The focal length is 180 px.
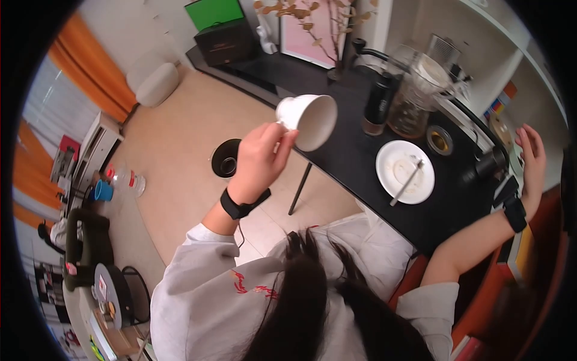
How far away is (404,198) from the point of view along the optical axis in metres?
0.328

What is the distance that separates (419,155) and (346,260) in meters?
0.314

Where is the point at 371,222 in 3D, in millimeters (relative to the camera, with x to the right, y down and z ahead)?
(236, 102, 528)

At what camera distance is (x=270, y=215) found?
1.139m

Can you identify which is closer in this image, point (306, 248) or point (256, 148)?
point (256, 148)

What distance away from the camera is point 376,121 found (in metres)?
0.358

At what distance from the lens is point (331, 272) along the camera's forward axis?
0.390 m

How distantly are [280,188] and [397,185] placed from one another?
0.921 m

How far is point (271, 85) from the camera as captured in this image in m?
1.082

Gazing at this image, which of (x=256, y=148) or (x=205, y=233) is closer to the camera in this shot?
(x=256, y=148)

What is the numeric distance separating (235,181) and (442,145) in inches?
19.16

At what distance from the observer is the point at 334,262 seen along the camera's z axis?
41.8 cm

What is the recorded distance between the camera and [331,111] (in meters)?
0.297

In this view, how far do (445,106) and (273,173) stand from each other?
52.5cm

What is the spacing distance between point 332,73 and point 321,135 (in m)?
0.709

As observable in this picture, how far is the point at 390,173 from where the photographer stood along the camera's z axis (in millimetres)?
359

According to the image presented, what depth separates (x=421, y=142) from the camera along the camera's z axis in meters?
0.361

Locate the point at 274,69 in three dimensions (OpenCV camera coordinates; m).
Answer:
(-0.146, -0.824, 1.067)

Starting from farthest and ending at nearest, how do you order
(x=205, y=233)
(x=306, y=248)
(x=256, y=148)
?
(x=306, y=248), (x=205, y=233), (x=256, y=148)

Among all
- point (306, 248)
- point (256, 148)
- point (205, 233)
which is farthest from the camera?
point (306, 248)

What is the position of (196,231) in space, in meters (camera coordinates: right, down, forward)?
(-0.187, 0.080, 0.305)

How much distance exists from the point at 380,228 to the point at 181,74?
2985 mm
